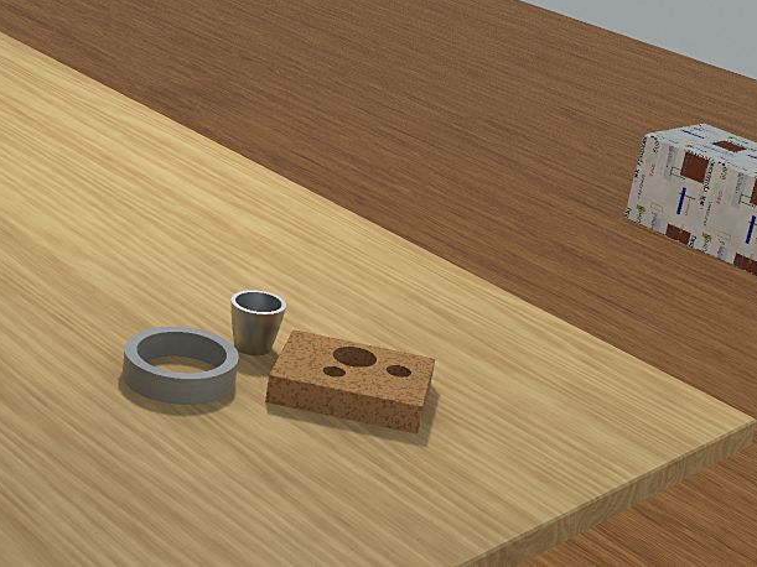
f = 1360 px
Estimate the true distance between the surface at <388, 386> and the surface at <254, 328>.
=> 139 millimetres.
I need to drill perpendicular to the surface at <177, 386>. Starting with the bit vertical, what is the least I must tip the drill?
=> 90 deg.
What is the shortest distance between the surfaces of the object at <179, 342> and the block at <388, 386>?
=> 31 millimetres.
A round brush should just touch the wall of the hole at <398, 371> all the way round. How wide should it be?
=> 22 millimetres.
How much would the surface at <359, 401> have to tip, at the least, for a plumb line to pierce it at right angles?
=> 89 deg.
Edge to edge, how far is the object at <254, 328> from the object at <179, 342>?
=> 23 millimetres.
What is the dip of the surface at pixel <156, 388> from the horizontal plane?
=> 90 deg.
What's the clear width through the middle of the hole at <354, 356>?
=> 39 millimetres.
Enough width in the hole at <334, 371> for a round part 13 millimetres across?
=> Yes.
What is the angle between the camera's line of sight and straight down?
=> 67 deg.
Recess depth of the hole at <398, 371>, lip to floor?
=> 10 millimetres.
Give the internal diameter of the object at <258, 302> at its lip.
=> 42 millimetres.
